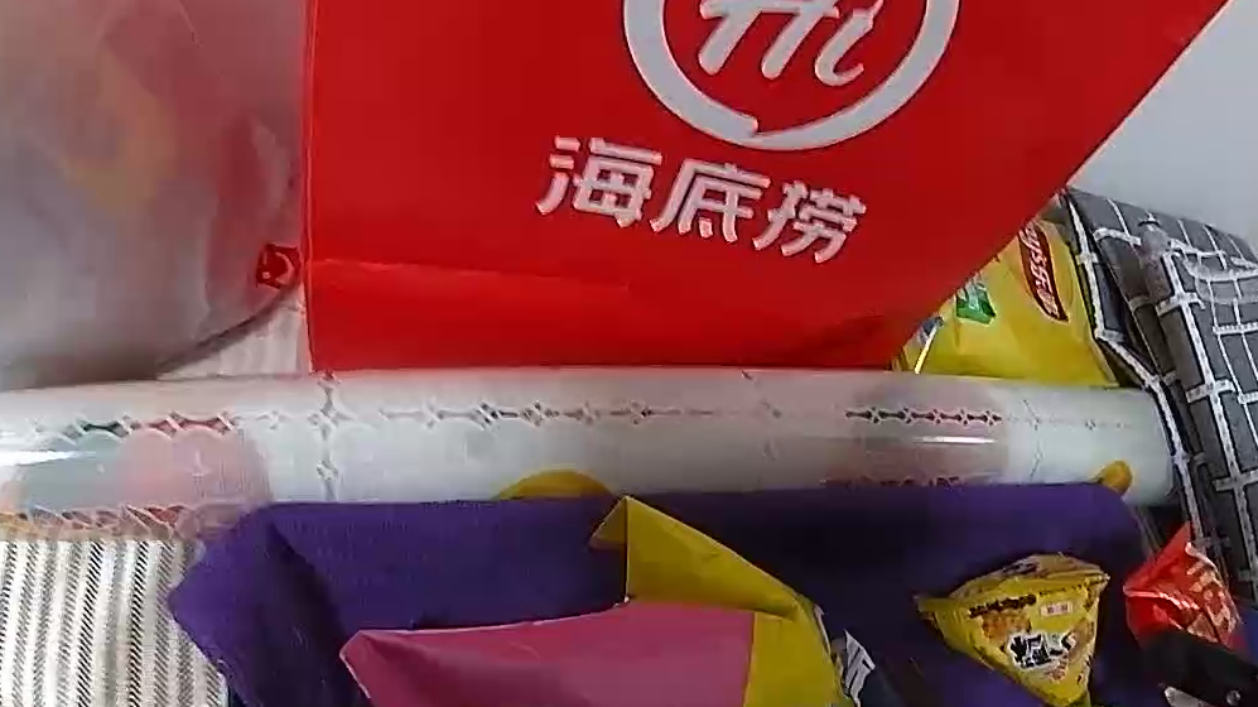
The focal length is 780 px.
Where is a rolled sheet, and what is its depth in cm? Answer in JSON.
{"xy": [410, 427], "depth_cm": 18.9}
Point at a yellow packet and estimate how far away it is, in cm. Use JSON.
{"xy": [1028, 629], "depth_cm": 23.5}
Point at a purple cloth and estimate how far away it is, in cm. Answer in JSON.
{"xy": [435, 553], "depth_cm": 19.6}
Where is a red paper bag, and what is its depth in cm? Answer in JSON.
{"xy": [726, 10], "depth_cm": 15.6}
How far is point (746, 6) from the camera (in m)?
0.156
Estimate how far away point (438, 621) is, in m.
0.202
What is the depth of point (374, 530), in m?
0.188
